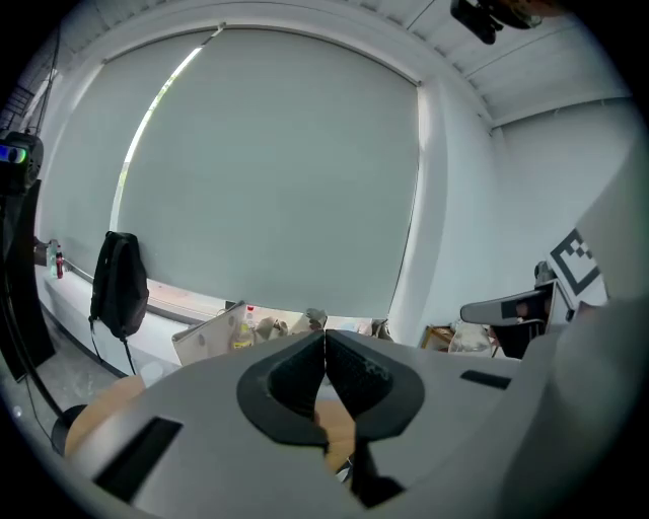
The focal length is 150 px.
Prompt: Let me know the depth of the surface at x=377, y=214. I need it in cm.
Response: Roughly 79.8 centimetres.

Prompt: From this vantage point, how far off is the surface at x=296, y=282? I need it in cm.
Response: Looks like 72.8 centimetres.

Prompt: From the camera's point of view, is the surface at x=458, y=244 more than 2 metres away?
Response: no

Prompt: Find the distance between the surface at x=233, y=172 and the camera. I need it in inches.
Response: Close to 23.3 inches.

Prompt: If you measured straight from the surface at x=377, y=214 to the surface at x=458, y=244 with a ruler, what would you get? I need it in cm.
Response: That's roughly 52.0 centimetres.

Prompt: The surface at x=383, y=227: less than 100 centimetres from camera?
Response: yes

